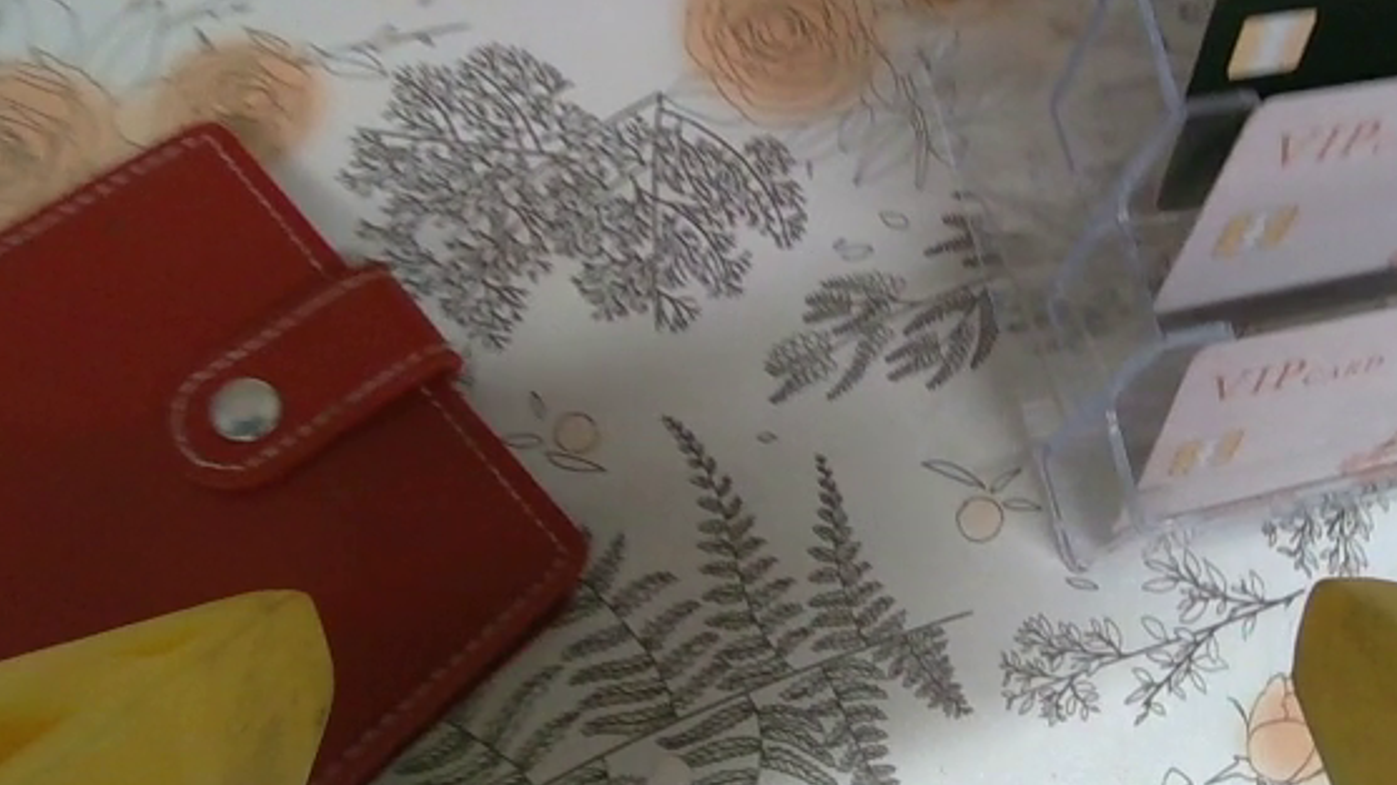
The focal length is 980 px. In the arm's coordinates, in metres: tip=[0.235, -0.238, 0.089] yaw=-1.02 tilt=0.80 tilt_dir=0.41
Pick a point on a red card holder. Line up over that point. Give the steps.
Red card holder: at (156, 422)
Going straight down, the gripper lands at: (745, 625)
Offset right in the picture ~ -0.093 m
Offset up in the picture ~ 0.030 m
Picture right, in the arm's axes = (cos(yaw), sin(yaw)) = (cos(-1.02), sin(-1.02)) = (0.523, -0.852)
Picture up, in the arm's axes = (-sin(yaw), cos(yaw)) = (0.852, 0.523)
Move = offset right * picture right + offset up * picture up = -0.093 * (0.523, -0.852) + 0.030 * (0.852, 0.523) = (-0.023, 0.095) m
Target = tip + move = (0.235, -0.238) + (-0.023, 0.095) = (0.212, -0.143) m
Length of the move = sqrt((-0.023)**2 + 0.095**2) = 0.098 m
Lined up before the move (within 0.02 m)? 0.098 >= 0.02, so no
